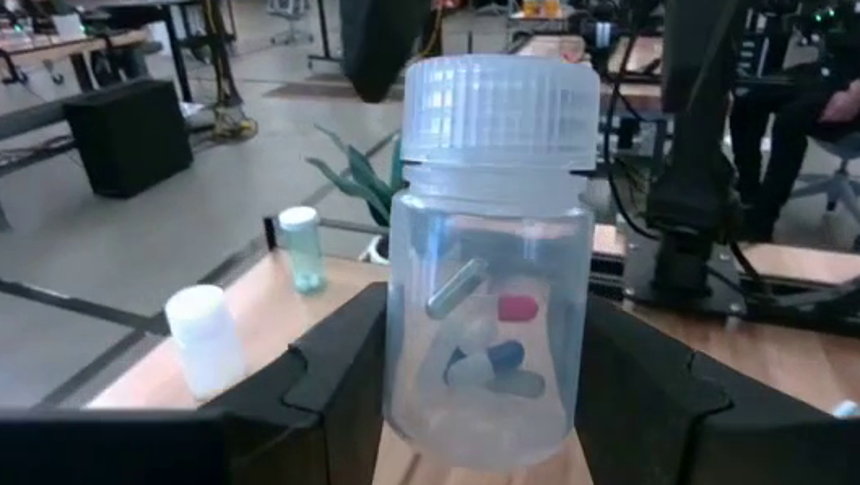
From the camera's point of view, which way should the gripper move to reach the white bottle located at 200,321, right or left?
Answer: left
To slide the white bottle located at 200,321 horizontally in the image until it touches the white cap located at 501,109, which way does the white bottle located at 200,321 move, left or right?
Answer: right
